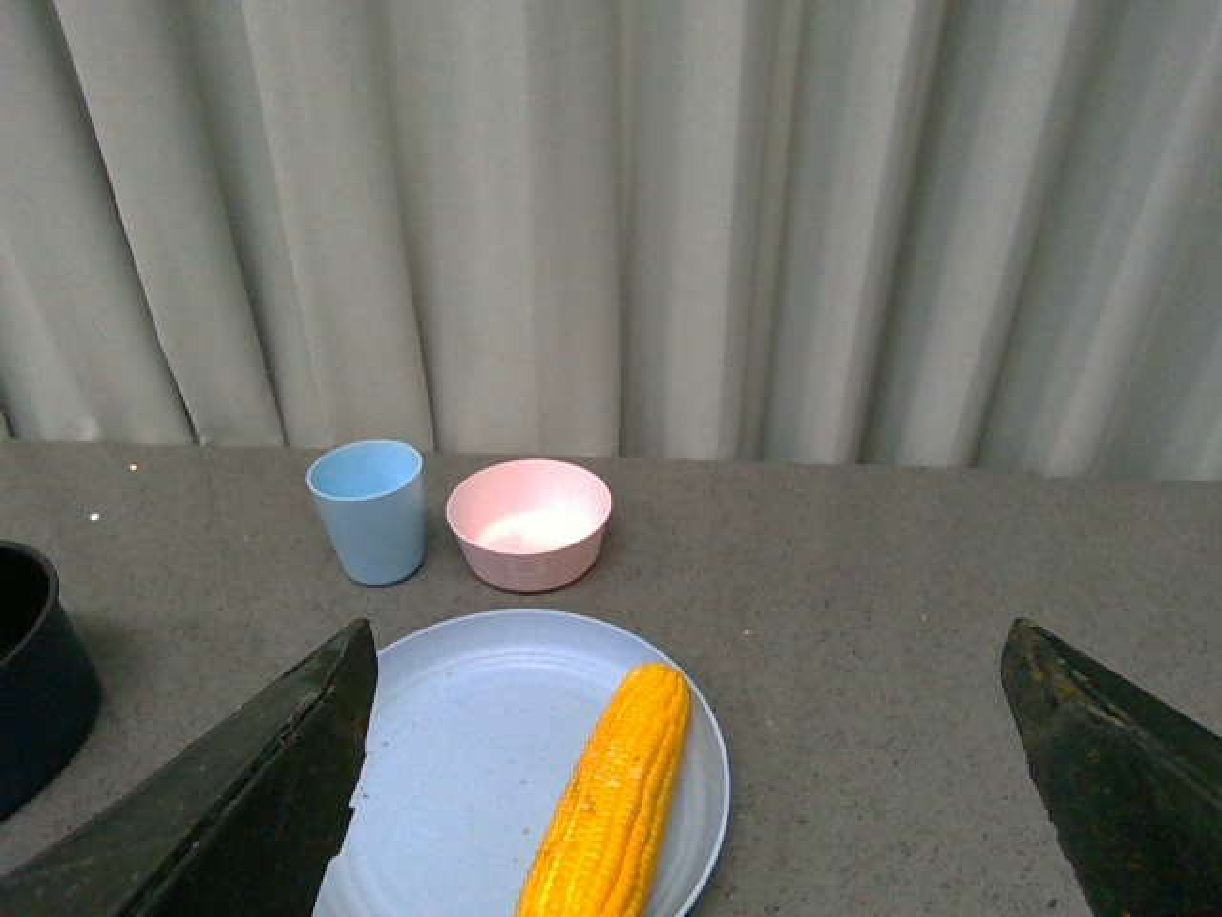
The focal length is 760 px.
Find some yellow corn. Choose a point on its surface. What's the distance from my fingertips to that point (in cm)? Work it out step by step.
Where the fingertips would meet: at (671, 638), depth: about 10.0 cm
Yellow corn: at (596, 858), depth: about 31.6 cm
Ahead = object depth - fingertip depth = 31.6 - 10.0 = 21.6 cm
Right of the fingertips: about -1.4 cm
Down from the fingertips: about 14.1 cm
Straight-line distance = sqrt(ahead^2 + right^2 + down^2) = sqrt(21.6^2 + (-1.4)^2 + 14.1^2) = 25.8 cm
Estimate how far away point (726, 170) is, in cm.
57.7
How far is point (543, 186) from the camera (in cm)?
57.4
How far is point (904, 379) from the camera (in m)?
0.69
